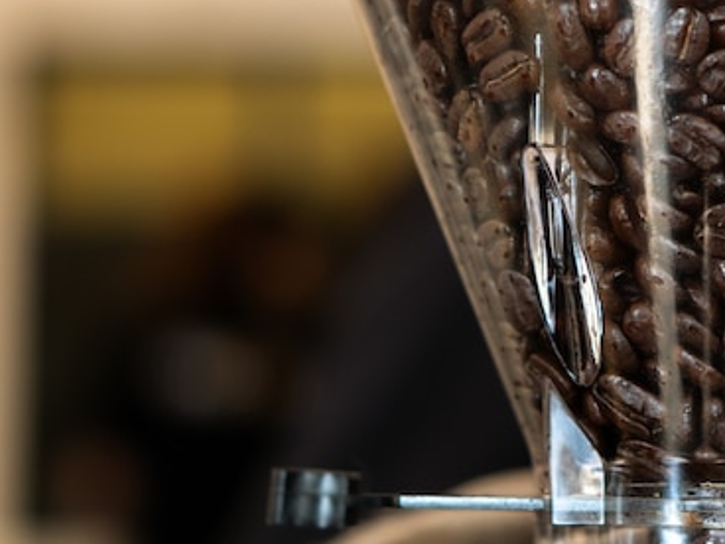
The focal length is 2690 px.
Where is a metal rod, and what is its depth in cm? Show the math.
Position in the image: (452, 501)
Endpoints: (357, 499), (544, 505)
Span in the image = sqrt((544 - 357)^2 + (505 - 499)^2) = 187 px
Real span: about 2.9 cm
Depth = focal length * real span / span in the image = 2690 * 2.9 / 187 = 41.7 cm
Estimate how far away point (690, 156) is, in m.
0.402
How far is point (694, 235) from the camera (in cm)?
40.6
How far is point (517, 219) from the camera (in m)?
0.421
